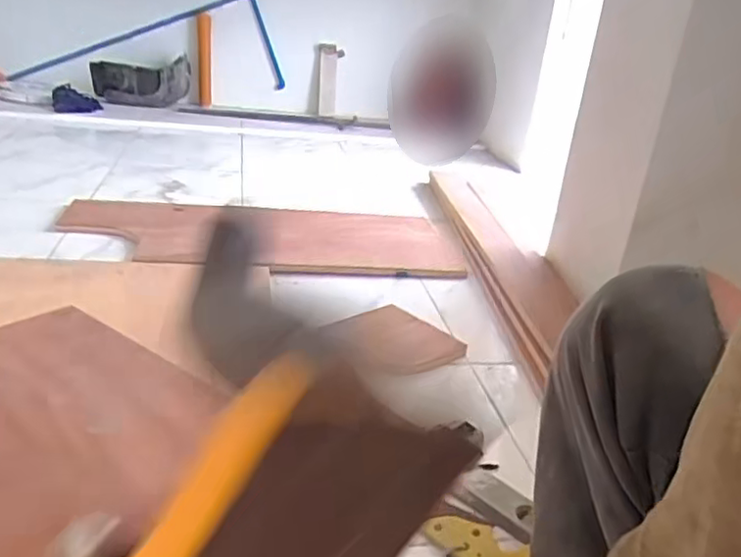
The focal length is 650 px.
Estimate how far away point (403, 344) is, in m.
1.163
